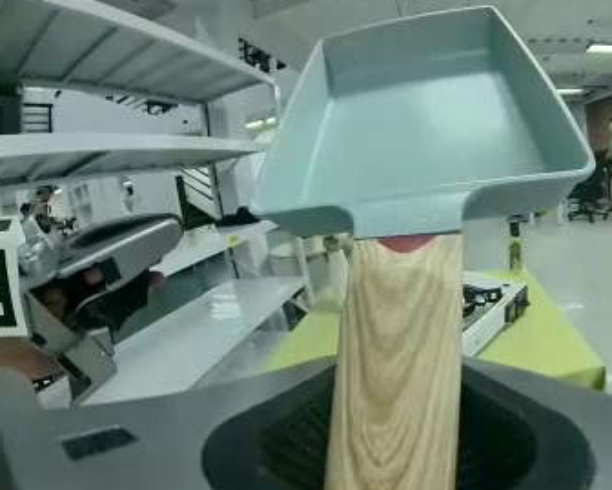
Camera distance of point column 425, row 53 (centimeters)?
17cm

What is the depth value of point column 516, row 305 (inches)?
22in

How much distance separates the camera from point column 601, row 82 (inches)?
102in

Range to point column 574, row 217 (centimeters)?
319cm

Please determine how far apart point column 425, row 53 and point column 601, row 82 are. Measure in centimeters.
629cm

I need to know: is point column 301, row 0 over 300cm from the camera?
no

